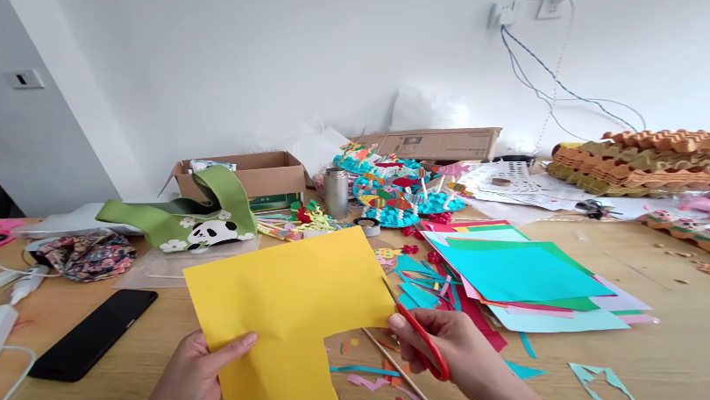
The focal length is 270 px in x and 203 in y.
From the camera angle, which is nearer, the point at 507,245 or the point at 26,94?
the point at 507,245

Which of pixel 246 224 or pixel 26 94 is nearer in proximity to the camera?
pixel 246 224

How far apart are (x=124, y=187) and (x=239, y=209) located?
3.243 feet

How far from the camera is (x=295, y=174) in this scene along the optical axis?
0.70 metres

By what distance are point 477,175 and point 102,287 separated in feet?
3.69

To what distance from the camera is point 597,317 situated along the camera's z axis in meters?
0.45

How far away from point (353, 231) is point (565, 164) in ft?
3.43

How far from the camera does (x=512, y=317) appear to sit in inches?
17.17

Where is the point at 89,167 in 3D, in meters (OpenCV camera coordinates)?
(-1.126, -0.186, 1.000)

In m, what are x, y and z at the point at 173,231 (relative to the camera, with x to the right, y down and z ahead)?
(-0.367, 0.085, 0.503)

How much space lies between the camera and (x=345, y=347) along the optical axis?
37.5 centimetres

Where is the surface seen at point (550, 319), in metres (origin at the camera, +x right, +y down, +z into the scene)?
(0.271, 0.225, 0.440)

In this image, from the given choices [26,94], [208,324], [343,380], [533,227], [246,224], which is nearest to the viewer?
[208,324]

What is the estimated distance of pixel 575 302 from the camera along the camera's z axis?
18.74 inches

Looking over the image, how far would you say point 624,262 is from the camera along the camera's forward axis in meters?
0.62

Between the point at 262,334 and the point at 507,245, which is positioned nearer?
the point at 262,334

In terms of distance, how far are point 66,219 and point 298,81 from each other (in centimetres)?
111.8

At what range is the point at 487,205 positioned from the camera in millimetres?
831

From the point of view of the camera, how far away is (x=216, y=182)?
451mm

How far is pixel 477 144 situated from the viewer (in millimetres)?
938

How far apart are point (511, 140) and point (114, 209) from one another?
145.9 cm

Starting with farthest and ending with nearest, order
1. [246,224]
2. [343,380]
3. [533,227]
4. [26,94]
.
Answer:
[26,94], [533,227], [246,224], [343,380]

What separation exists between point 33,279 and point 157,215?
0.31m
